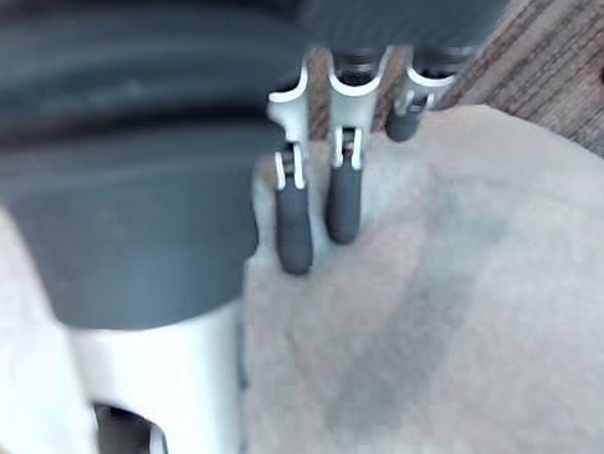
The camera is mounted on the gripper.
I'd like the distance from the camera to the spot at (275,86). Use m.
0.063 metres
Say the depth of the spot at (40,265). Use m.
0.063 metres
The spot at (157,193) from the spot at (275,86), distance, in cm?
2.6 centimetres
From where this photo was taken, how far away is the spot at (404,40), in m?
0.082 metres
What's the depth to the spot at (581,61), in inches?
18.3 inches
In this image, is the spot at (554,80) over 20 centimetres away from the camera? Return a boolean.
true
